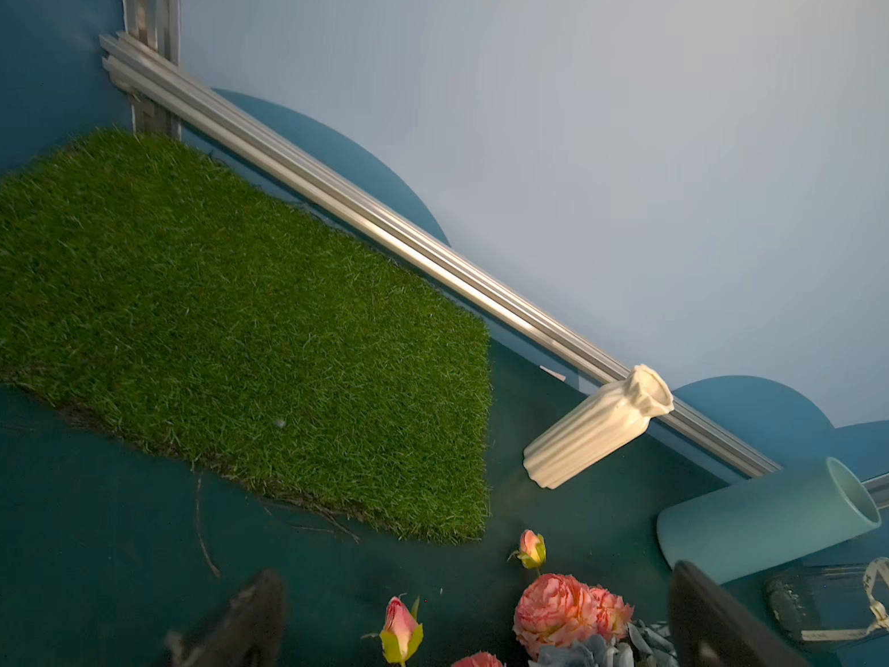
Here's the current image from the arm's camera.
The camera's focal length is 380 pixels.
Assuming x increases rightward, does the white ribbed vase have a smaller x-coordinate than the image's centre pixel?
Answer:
No
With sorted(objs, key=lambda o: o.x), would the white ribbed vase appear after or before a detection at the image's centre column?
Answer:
After
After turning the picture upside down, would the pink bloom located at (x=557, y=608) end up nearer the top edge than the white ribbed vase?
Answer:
Yes
